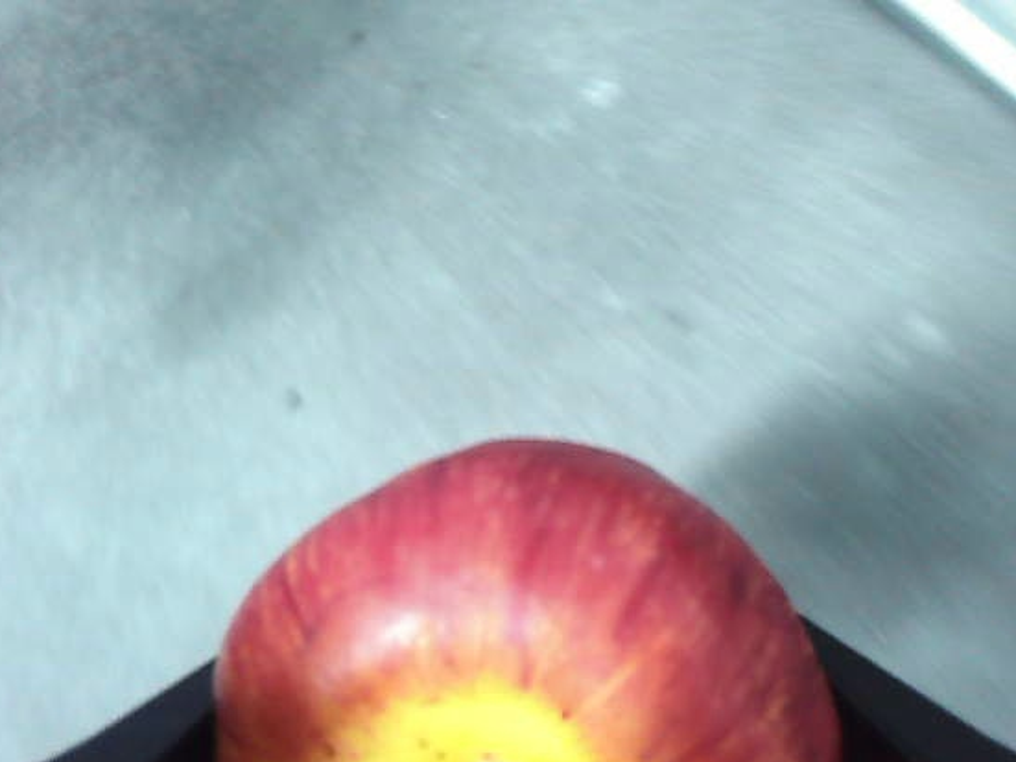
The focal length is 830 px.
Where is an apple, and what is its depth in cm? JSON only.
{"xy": [524, 668], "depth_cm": 7.3}
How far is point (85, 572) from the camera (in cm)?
26.0
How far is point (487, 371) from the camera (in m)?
0.249
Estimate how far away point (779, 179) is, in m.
0.243
